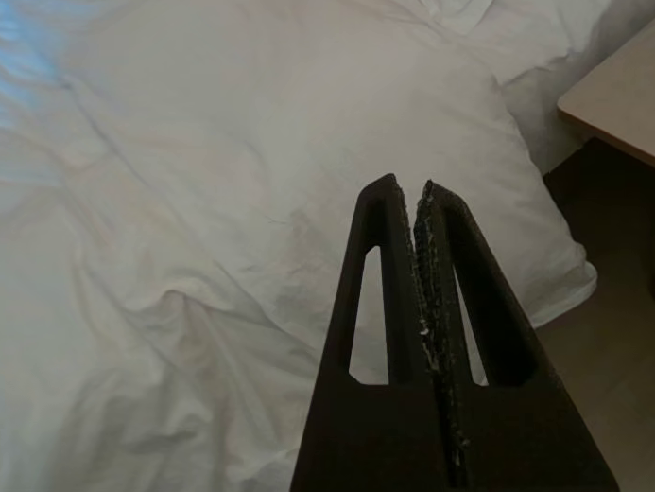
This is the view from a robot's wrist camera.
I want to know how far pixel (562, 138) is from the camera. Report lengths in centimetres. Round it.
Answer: 89
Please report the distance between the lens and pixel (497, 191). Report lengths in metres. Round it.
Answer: 0.72
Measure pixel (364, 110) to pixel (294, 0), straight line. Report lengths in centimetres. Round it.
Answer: 24
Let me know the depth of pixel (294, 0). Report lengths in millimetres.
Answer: 832
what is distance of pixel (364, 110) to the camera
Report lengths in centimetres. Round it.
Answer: 70
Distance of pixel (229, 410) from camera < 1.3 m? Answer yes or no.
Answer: Yes.
